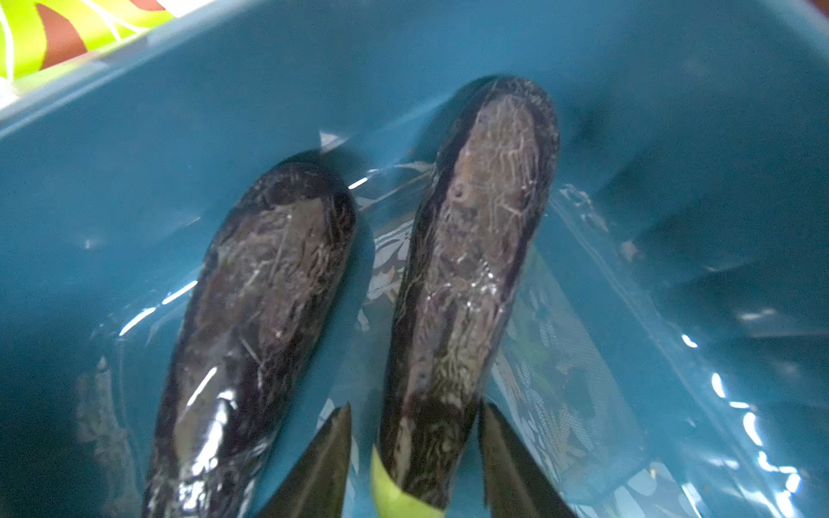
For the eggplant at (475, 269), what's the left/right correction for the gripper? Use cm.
1.8 centimeters to the right.
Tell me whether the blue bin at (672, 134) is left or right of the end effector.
Right.
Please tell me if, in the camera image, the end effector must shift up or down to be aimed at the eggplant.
Up.
